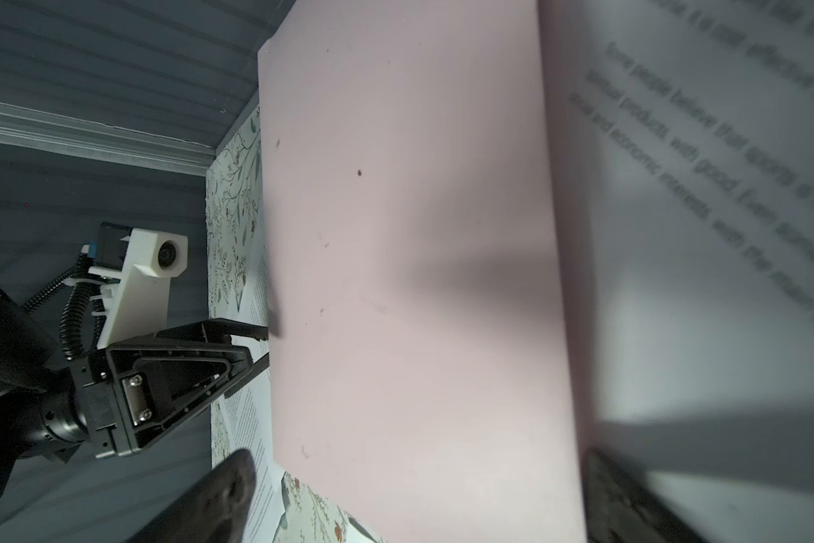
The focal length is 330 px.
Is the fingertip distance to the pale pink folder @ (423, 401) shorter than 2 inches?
yes

